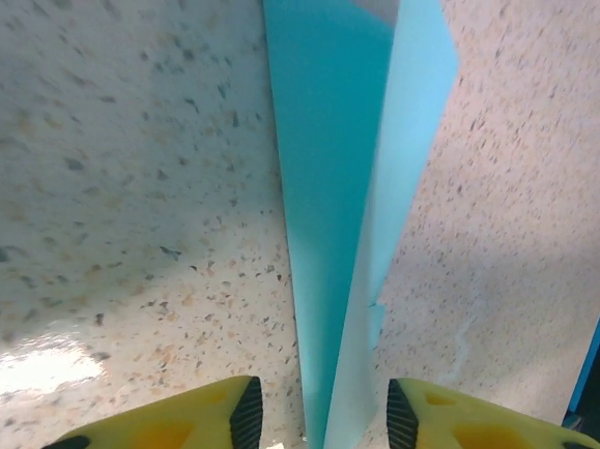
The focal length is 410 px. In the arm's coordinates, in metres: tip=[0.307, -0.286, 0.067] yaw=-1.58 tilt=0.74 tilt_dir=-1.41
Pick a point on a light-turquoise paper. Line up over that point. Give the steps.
Light-turquoise paper: at (362, 95)
Where the gripper would land: (211, 307)
Gap right in the image ~ 0.064 m
Gap up in the image ~ 0.066 m
Image right, in the arm's axes = (cos(yaw), sin(yaw)) = (cos(-1.58), sin(-1.58)) = (-0.009, -1.000)
Image up, in the arm's axes = (-sin(yaw), cos(yaw)) = (1.000, -0.009)
Move = gap right * image right + gap up * image up = 0.064 * (-0.009, -1.000) + 0.066 * (1.000, -0.009) = (0.065, -0.065) m
Goal = tip + move = (0.307, -0.286) + (0.065, -0.065) = (0.372, -0.351) m
Distance to move = sqrt(0.065**2 + (-0.065)**2) = 0.092 m
Lined up before the move (within 0.02 m)? 0.092 >= 0.02, so no
